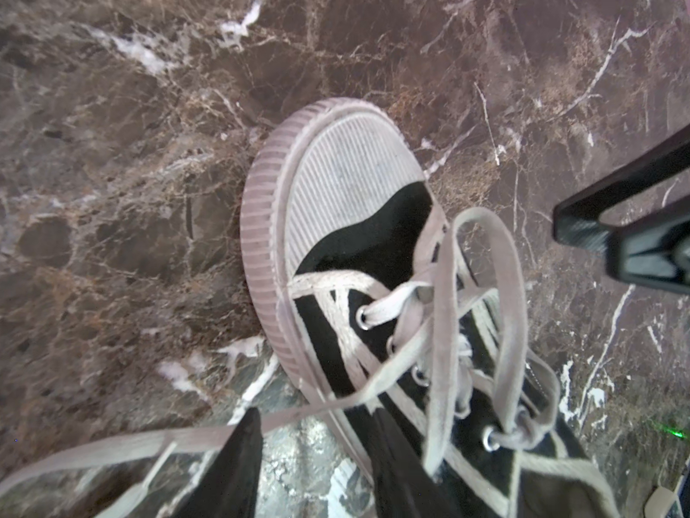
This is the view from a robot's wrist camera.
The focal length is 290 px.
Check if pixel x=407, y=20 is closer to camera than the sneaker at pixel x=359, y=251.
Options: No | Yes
No
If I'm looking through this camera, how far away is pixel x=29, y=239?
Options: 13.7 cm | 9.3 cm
9.3 cm
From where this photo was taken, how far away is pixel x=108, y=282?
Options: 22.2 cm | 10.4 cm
10.4 cm
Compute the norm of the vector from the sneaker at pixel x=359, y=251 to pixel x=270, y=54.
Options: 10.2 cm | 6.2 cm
10.2 cm
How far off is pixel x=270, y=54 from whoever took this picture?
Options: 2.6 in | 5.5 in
5.5 in
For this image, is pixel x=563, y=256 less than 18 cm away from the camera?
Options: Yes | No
No
